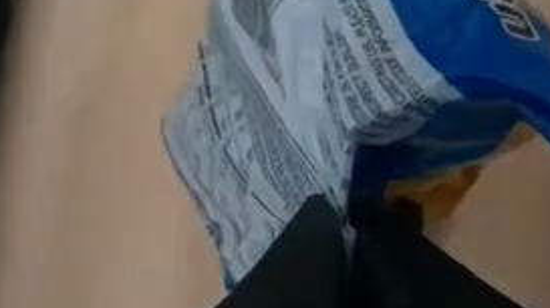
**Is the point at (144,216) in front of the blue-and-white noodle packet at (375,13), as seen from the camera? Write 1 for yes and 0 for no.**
0

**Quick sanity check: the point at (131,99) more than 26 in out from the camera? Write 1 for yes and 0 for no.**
0

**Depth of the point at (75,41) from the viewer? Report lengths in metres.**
approximately 0.290 m

